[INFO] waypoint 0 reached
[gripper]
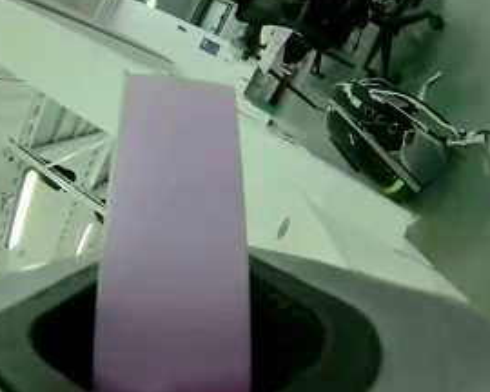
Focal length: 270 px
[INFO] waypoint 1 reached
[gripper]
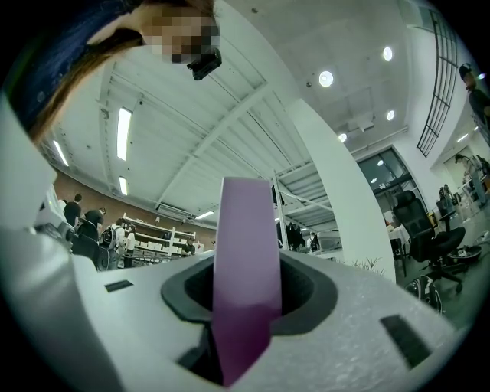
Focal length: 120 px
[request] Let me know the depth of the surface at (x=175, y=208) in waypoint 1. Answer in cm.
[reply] 436.6cm.
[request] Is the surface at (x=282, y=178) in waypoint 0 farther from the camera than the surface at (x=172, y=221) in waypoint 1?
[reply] No.
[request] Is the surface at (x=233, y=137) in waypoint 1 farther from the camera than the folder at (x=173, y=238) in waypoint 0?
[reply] Yes.
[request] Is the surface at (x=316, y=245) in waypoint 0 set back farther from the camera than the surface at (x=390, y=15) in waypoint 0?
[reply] No.
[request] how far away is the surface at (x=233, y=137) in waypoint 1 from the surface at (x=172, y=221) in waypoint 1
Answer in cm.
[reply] 454.5cm.
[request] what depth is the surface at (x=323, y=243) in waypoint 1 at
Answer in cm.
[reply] 116.7cm.
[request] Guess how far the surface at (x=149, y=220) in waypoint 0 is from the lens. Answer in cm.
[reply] 7.5cm.
